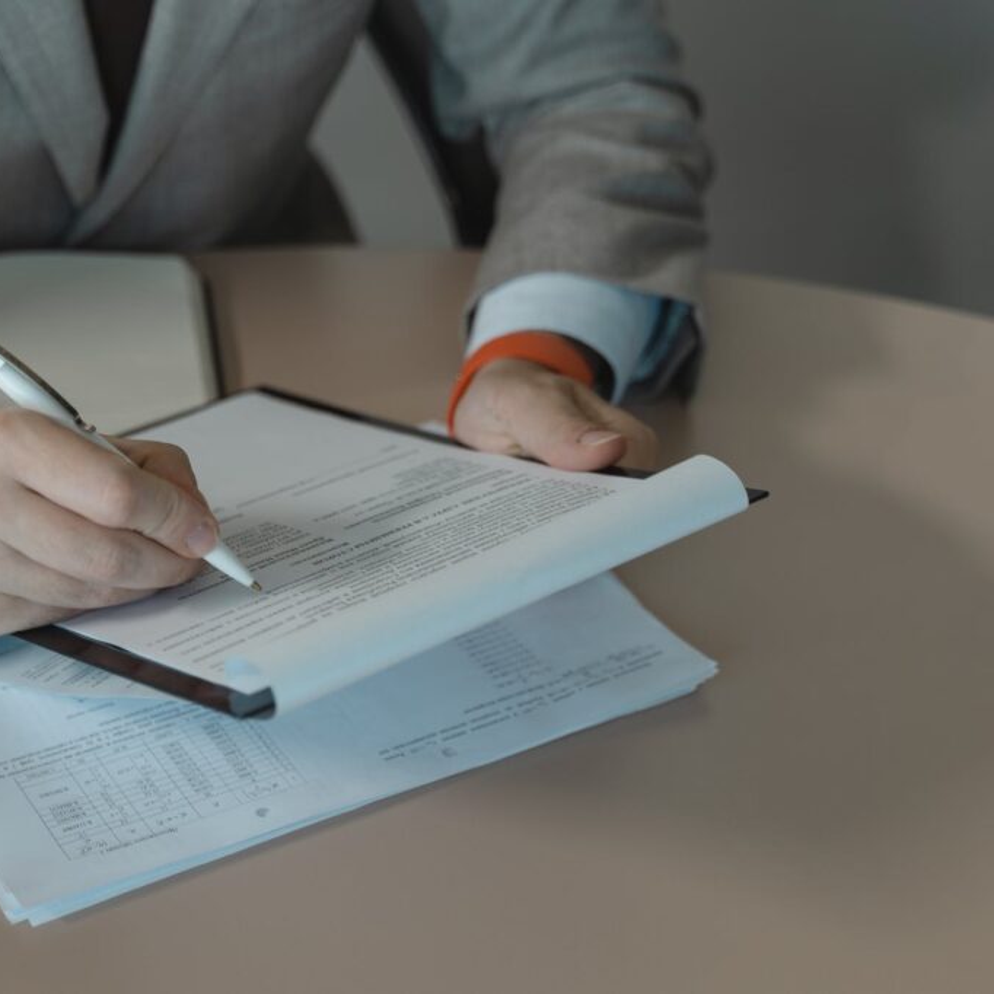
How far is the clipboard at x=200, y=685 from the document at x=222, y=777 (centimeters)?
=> 6 centimetres
